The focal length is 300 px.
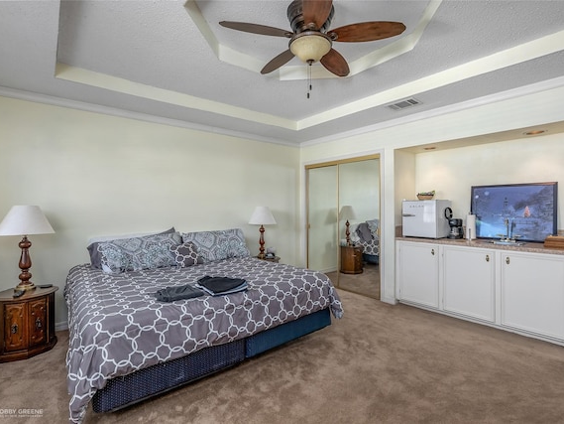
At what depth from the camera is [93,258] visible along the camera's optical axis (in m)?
3.22

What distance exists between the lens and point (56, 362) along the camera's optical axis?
101 inches

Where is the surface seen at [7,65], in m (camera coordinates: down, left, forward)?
(-1.22, 2.27, 2.52)

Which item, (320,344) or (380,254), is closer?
(320,344)

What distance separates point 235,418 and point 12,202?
302cm

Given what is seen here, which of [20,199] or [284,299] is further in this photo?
[20,199]

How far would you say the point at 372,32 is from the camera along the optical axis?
6.31 ft

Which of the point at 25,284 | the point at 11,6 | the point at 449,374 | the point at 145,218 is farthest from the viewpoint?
the point at 145,218

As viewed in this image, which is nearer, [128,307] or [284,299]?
[128,307]

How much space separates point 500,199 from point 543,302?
1.21m

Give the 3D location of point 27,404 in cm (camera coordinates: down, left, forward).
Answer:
(129, 171, 204)

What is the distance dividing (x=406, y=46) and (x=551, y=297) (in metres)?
2.67

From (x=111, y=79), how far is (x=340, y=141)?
10.4ft

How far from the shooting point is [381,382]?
7.24 feet

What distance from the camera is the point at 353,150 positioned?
454cm

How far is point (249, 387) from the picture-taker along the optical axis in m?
2.19

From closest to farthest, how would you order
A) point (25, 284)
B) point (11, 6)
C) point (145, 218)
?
1. point (11, 6)
2. point (25, 284)
3. point (145, 218)

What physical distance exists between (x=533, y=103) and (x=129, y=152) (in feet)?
14.5

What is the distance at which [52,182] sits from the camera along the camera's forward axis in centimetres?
324

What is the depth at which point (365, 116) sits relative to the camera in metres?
3.84

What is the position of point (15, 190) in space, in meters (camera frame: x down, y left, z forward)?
(-0.22, 2.69, 3.07)

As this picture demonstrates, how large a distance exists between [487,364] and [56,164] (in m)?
4.57

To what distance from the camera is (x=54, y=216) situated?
3255 mm
